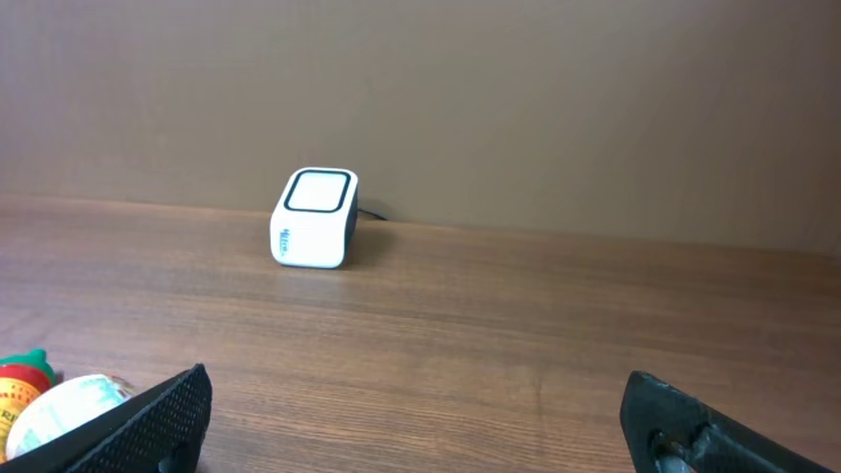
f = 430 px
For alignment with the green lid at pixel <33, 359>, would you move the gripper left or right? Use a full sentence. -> The green lid at pixel <33, 359> lies to the gripper's left.
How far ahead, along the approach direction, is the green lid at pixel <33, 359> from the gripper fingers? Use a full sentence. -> Counting only the direction the gripper points, the green lid at pixel <33, 359> is ahead of the jaw tips by 0.168 meters.
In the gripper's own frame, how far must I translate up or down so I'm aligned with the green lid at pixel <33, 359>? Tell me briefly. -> Move the gripper 0.139 meters down.
